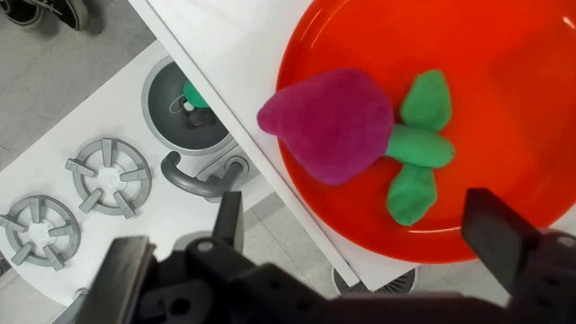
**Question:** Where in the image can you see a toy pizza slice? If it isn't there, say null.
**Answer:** null

**Question:** So which is further, the point at [44, 65] or the point at [386, 10]? Tell me briefly.
**Answer:** The point at [44, 65] is more distant.

**Question:** Camera distance of the orange plate at pixel [514, 45]? Use a full sentence. If it isn't there, say null.
**Answer:** The camera is 23 centimetres from the orange plate at pixel [514, 45].

**Question:** camera to the tulip plush toy at pixel [335, 125] distance pls
Tell me briefly. If it isn't there, say null.
**Answer:** I'd say 21 centimetres.

